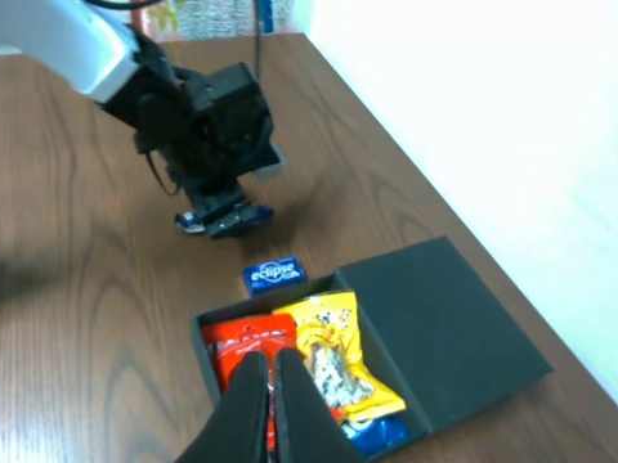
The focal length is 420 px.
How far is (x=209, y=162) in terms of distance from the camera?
453mm

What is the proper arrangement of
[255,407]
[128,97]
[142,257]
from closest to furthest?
[255,407], [128,97], [142,257]

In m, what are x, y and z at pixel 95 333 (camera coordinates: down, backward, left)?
(0.125, -0.484, 0.260)

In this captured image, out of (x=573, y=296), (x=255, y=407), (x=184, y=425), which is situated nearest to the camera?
(x=255, y=407)

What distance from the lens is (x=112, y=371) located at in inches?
18.21

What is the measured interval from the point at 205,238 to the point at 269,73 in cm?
47.4

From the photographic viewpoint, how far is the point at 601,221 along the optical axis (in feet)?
1.920

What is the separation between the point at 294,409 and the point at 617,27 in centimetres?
64.5

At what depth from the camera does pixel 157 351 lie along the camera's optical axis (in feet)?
1.601

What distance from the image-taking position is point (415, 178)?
0.788 m

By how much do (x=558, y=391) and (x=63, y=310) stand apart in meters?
0.642

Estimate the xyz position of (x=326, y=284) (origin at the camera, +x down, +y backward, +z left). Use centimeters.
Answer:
(6.7, -52.9, -2.0)

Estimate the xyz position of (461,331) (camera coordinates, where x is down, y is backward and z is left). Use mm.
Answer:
(115, -503, -174)

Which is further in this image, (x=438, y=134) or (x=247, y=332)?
(x=438, y=134)

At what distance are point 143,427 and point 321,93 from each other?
0.719 metres

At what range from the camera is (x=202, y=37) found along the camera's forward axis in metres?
0.979

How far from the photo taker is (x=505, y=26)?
0.644 m

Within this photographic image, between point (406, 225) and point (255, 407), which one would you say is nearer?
point (255, 407)

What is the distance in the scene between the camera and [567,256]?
0.633m

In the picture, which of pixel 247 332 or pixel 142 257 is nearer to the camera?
pixel 247 332

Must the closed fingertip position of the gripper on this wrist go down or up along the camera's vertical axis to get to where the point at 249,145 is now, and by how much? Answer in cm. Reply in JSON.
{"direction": "up", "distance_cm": 13.1}

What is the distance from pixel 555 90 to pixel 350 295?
0.403 m

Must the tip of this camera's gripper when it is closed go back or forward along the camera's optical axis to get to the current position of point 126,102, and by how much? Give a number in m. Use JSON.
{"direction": "forward", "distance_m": 0.243}

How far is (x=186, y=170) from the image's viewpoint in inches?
17.61

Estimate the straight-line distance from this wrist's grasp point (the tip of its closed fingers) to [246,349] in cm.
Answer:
37.3

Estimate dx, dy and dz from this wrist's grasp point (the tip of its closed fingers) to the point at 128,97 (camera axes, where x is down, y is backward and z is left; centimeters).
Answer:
(-14.7, -24.0, 14.2)

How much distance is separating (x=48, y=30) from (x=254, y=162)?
0.257m
